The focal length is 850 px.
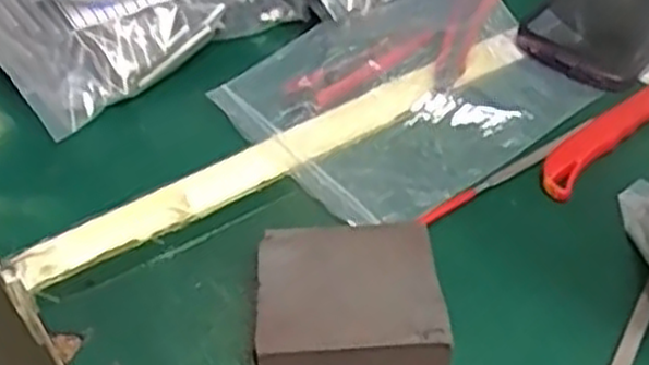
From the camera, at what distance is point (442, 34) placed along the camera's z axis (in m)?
0.54

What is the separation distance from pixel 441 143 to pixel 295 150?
0.08 metres

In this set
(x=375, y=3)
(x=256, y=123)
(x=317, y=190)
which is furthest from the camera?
(x=375, y=3)

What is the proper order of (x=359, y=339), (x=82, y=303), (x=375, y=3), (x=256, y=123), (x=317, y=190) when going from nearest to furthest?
(x=359, y=339) → (x=82, y=303) → (x=317, y=190) → (x=256, y=123) → (x=375, y=3)

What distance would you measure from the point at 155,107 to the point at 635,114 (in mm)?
289

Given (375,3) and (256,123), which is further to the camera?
(375,3)

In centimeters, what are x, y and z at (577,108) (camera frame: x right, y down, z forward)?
(14.7, -4.3, 49.7)

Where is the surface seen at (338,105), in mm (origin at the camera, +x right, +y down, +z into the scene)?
(8, -46, 503)

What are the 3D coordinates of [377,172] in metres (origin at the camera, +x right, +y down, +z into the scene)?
(0.029, -0.005, 0.457)

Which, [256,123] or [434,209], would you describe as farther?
[256,123]

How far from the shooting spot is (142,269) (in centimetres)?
41.3

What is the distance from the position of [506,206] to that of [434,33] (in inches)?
6.01

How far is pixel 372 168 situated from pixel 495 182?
66 mm

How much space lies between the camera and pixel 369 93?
0.51 m

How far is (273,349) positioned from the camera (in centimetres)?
35.1

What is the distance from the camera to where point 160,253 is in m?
0.42

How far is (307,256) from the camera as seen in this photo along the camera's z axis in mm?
386

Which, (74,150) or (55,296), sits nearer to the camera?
(55,296)

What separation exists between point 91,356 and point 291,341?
9.4 centimetres

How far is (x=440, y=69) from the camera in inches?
20.48

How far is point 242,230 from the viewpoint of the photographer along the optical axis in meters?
0.43

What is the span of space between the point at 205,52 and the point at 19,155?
133 millimetres

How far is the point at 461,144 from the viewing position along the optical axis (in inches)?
18.65
